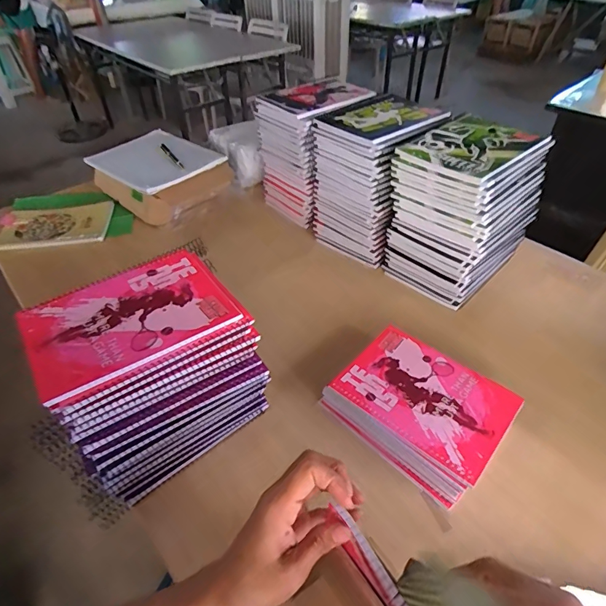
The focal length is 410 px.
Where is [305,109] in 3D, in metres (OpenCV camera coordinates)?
(0.005, -0.371, 0.792)

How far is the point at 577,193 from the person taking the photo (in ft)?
6.927

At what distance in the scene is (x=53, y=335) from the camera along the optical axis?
42.8cm

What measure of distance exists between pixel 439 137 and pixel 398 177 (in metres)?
0.102

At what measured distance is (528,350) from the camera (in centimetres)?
66.5

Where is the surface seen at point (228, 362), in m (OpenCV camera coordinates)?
(-0.082, 0.065, 0.455)

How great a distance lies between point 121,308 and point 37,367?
9.7 cm

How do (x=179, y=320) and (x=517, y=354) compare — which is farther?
(x=517, y=354)

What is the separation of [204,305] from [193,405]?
109 millimetres

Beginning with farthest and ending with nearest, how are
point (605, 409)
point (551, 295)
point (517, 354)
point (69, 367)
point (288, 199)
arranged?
point (288, 199), point (551, 295), point (517, 354), point (605, 409), point (69, 367)

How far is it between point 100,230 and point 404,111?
69.7 cm

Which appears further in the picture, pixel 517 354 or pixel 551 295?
pixel 551 295

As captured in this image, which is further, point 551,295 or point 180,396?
point 551,295

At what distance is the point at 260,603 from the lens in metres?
0.290

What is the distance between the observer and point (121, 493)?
45.5 centimetres

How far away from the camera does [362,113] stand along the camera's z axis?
2.507 ft

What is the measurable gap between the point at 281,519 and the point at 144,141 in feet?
3.383

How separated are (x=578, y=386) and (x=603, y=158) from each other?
1.884m

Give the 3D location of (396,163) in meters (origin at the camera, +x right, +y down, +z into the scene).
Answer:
(0.146, -0.220, 0.650)

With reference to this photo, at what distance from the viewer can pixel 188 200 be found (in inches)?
37.32

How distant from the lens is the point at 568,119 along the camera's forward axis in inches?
77.88

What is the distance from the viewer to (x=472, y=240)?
62.8cm

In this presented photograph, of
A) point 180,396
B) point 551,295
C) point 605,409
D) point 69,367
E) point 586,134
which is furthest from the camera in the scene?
point 586,134
